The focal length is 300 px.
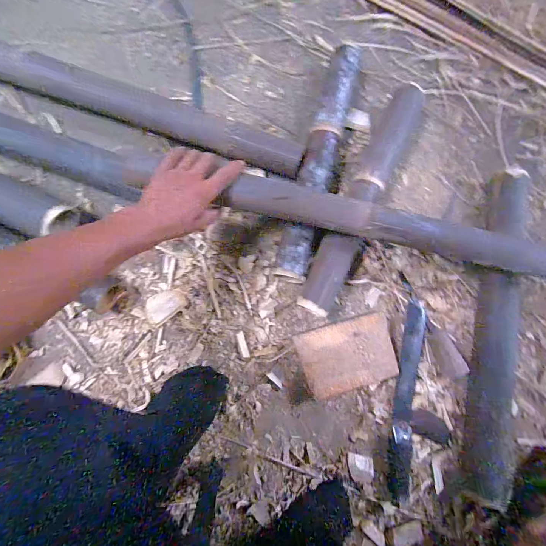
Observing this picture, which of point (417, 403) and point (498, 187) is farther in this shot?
point (498, 187)

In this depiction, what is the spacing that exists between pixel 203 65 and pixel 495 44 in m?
0.66

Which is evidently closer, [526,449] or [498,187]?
[526,449]

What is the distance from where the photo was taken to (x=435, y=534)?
1.667 feet

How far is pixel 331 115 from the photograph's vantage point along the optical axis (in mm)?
553

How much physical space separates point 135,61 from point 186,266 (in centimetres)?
42.1

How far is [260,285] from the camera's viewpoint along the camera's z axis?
22.14 inches

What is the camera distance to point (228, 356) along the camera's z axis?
0.54m

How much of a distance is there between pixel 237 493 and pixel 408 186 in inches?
25.65

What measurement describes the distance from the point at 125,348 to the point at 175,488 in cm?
23.8

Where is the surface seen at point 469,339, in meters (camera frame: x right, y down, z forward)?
(0.381, 0.128, 0.568)

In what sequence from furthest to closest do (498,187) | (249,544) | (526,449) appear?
(498,187) > (526,449) > (249,544)

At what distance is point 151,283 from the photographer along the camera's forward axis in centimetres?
55.3

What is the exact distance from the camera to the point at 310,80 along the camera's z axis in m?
0.62

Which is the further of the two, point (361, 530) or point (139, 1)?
point (139, 1)

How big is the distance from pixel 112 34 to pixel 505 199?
867 mm

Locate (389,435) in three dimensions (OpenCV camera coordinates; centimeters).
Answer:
(20.6, 28.7, 52.7)

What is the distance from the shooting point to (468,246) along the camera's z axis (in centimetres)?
58.6

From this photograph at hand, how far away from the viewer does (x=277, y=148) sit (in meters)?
0.57

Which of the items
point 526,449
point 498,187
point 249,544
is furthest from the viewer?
point 498,187

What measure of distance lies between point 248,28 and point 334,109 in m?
0.28

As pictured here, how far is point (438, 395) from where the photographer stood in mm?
550

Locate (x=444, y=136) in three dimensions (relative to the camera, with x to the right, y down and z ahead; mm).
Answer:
(374, -296, 634)
